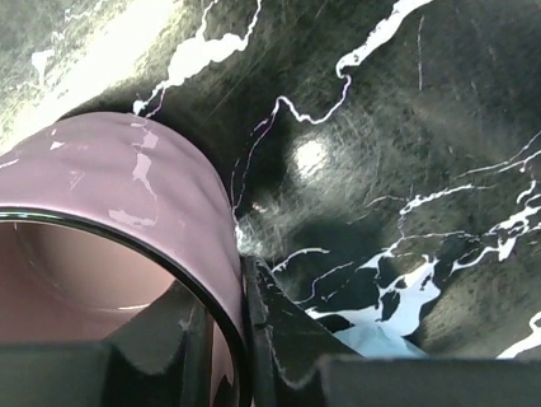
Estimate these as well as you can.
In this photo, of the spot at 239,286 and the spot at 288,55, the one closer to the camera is the spot at 239,286.
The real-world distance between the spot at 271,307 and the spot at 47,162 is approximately 2.3 inches.
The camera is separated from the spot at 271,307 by 4.0 inches.
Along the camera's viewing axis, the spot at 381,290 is 7.9 inches out.
